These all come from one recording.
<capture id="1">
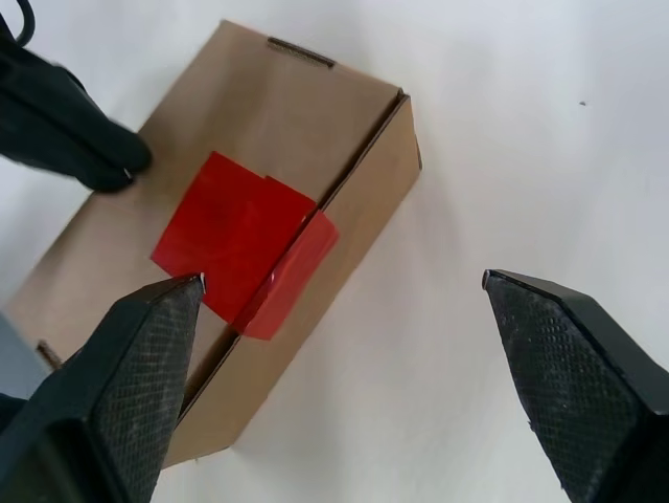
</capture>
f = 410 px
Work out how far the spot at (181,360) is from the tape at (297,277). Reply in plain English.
The spot at (181,360) and the tape at (297,277) are 5.9 centimetres apart.
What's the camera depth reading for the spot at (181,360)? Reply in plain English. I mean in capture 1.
Looking through the camera, the spot at (181,360) is about 8.8 centimetres away.
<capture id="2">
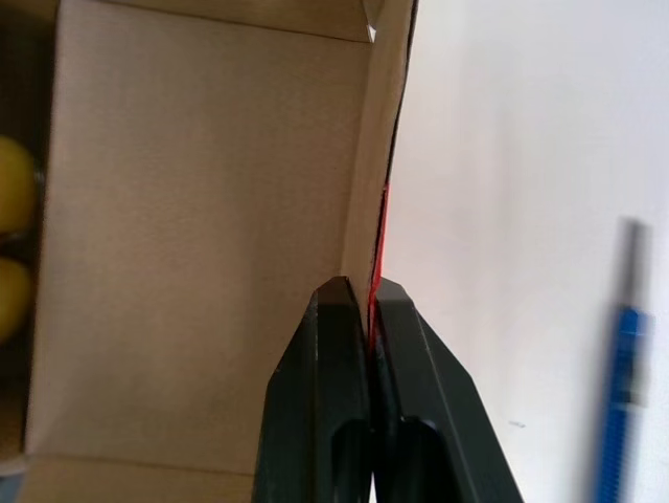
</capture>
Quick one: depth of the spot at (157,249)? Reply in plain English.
In this image, the depth of the spot at (157,249) is roughly 12.2 centimetres.
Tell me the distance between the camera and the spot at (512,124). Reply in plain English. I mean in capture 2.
The distance between the lens and the spot at (512,124) is 18.9 centimetres.
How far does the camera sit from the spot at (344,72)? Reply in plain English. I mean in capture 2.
The camera's distance to the spot at (344,72) comes out to 12.6 centimetres.
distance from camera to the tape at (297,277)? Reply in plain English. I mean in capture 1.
The range from the camera to the tape at (297,277) is 14.1 centimetres.
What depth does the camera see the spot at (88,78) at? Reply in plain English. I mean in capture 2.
The camera's distance to the spot at (88,78) comes out to 12.1 centimetres.
